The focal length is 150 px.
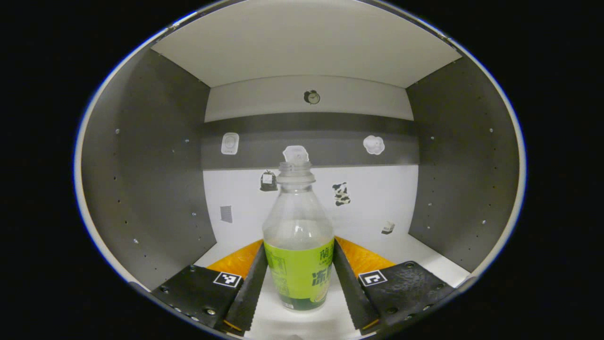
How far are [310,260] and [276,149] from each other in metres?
0.22

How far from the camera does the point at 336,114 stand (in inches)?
10.80

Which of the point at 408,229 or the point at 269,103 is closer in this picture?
the point at 269,103

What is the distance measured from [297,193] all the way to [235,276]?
8.7cm

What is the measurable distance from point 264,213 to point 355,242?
8.63 inches

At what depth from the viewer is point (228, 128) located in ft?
0.88

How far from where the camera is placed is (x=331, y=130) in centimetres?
27.6

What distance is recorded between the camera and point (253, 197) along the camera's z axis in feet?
0.92

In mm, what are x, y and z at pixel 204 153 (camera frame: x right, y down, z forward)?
(-205, -46, 269)

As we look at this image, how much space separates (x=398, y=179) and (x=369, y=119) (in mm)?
165

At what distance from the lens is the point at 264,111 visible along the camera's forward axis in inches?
10.55

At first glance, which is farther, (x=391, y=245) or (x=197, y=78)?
(x=391, y=245)

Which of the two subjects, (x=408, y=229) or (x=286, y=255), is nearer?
(x=286, y=255)

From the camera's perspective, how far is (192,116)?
0.23 metres

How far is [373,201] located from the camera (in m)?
0.29

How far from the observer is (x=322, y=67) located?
246mm

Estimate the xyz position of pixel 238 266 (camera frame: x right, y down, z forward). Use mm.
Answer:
(-48, 81, 86)

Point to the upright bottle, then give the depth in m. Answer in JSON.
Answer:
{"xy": [298, 236], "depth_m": 0.104}
